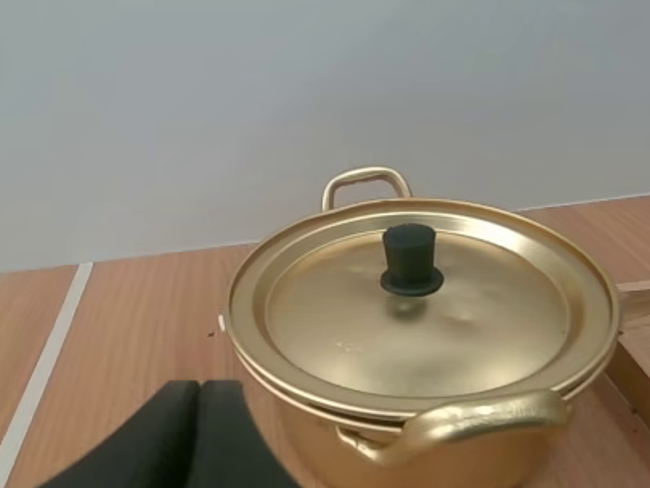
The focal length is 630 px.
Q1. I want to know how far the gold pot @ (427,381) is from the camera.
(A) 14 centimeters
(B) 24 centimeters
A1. B

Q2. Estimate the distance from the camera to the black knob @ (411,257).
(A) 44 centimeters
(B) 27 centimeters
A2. B

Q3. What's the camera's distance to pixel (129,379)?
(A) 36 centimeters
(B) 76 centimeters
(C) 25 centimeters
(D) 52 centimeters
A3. A

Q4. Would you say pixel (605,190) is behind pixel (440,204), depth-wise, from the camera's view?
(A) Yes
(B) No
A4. A

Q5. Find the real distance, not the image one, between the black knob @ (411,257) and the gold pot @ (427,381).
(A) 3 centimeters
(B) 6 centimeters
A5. B

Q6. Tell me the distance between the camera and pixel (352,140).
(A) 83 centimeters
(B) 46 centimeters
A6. B

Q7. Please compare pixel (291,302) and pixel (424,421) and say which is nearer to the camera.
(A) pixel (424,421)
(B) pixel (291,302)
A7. A

